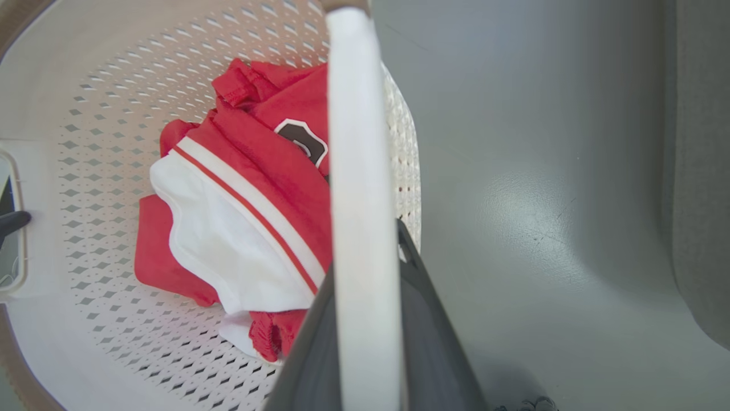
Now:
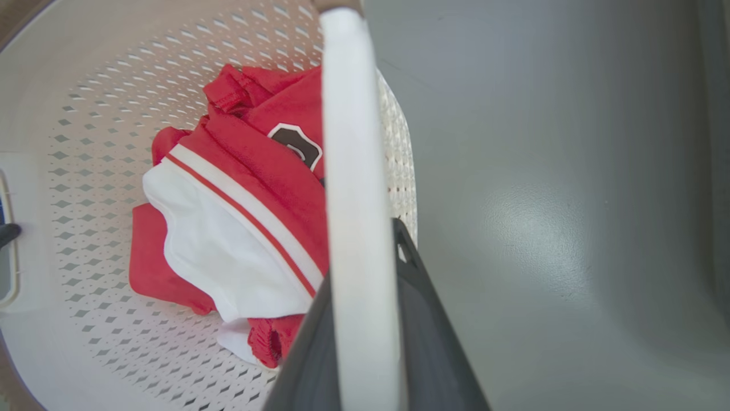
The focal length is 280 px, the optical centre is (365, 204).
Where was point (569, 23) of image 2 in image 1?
out of view
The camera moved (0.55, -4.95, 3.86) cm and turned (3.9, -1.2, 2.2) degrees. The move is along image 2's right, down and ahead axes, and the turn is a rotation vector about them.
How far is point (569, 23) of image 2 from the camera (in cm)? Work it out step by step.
In image 1: out of view, so can't triangulate
Depth by eye ~ 29.9 cm
